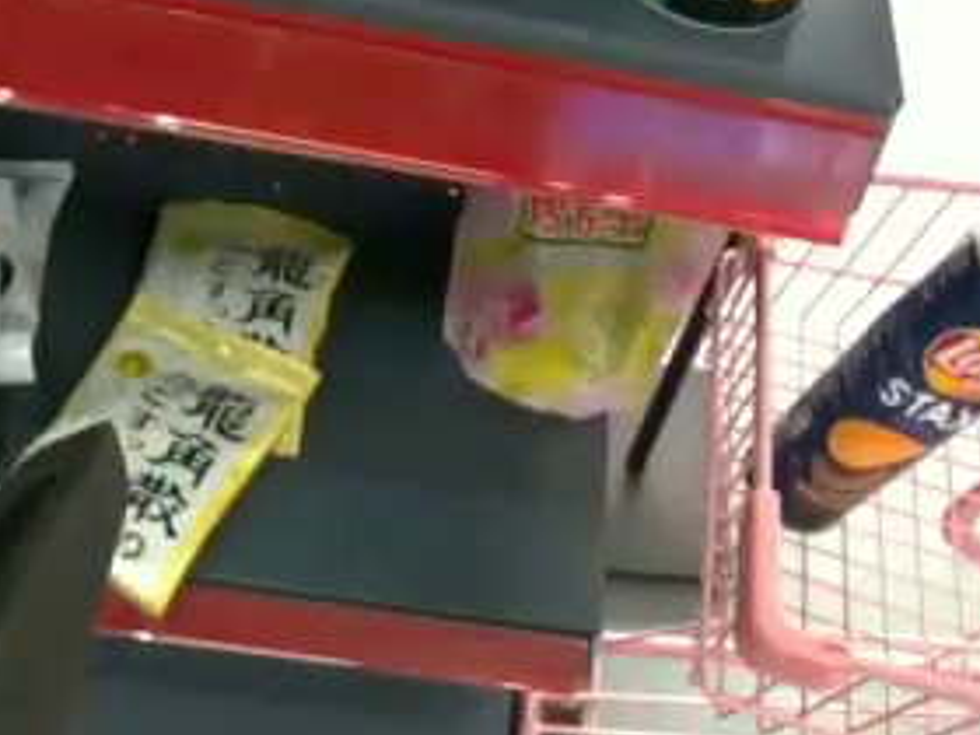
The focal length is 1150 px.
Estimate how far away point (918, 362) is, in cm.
51.5
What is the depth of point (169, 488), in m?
0.675
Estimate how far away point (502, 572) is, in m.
0.705
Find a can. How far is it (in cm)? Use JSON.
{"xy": [918, 383], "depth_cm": 52.0}
